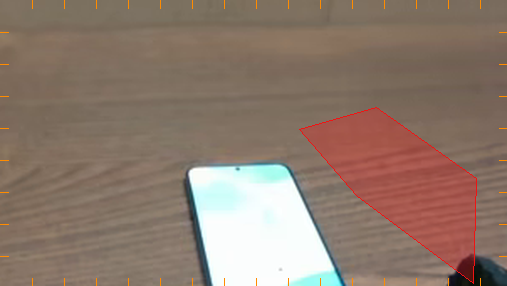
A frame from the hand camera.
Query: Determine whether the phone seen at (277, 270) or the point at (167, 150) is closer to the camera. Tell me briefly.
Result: The phone seen at (277, 270), I think.
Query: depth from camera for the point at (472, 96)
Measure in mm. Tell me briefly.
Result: Estimated at 552 mm.
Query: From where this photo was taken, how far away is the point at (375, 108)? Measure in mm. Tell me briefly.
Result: Around 511 mm.
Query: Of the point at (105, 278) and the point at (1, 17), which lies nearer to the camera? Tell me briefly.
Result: It looks like the point at (105, 278) is nearer.
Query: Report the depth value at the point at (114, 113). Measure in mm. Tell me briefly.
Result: I'd estimate 448 mm.
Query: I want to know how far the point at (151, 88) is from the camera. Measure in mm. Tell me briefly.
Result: That's 491 mm.
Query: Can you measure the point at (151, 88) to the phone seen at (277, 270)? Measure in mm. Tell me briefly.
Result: 231 mm or so.
